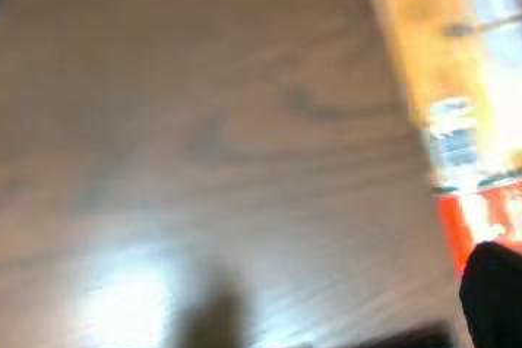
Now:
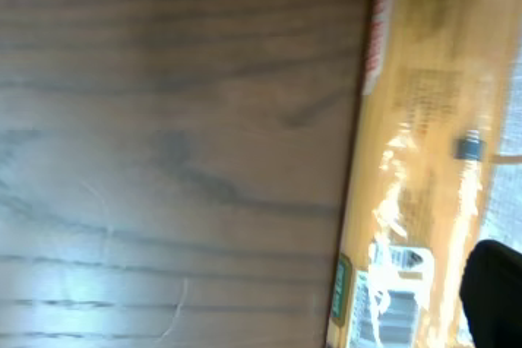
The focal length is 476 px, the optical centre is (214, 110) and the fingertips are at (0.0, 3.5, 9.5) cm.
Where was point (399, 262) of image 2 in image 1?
[450, 110]
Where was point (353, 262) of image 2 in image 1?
[419, 125]
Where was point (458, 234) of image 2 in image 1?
[482, 79]
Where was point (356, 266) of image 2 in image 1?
[422, 127]
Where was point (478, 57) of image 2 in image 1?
out of view
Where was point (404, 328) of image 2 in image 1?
[472, 150]
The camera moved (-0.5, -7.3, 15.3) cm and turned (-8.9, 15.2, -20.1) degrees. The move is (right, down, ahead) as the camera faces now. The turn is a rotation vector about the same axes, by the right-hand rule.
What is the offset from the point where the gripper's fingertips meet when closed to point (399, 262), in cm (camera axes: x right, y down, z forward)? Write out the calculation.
Same point in image 1: (450, 110)
Lens distortion: small
With the camera's turn undone = (450, 110) rotated by (8.9, -15.2, 20.1) degrees = (310, 94)
Parallax in y = 94 - 262 = -168 px
Pixels from centre = 94 - 110 = -16 px
Depth = (focal length * move down - pixels from centre * move ahead) / parallax = (476 * (-7.3) - (-16) * 15.3) / (-168) = (-3474.8 - (-244.8)) / (-168) = -3230 / (-168) = 19.2 cm
Right of the camera = (x - centre x) * depth / focal length = (399 - 214) * 19.2 / 476 = 7.5 cm
Down from the camera = (y - centre y) * depth / focal length = (262 - 110) * 19.2 / 476 = 6.1 cm
From the fingertips = (right, down, depth) - fingertips = (7.5, 6.1, 19.2) - (0.0, 3.5, 9.5) = (7.5, 2.6, 9.7) cm
Between the fingers? no
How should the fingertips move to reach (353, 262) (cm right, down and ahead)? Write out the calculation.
Same point in image 1: (419, 125)
Lens distortion: small
With the camera's turn undone = (419, 125) rotated by (8.9, -15.2, 20.1) degrees = (280, 97)
Parallax in y = 97 - 262 = -165 px
Pixels from centre = 97 - 110 = -13 px
Depth = (focal length * move down - pixels from centre * move ahead) / parallax = (476 * (-7.3) - (-13) * 15.3) / (-165) = (-3474.8 - (-198.9)) / (-165) = -3275.9 / (-165) = 19.9 cm
Right of the camera = (x - centre x) * depth / focal length = (353 - 214) * 19.9 / 476 = 5.8 cm
Down from the camera = (y - centre y) * depth / focal length = (262 - 110) * 19.9 / 476 = 6.4 cm
From the fingertips = (right, down, depth) - fingertips = (5.8, 6.4, 19.9) - (0.0, 3.5, 9.5) = (5.8, 2.9, 10.4) cm
Between the fingers? no
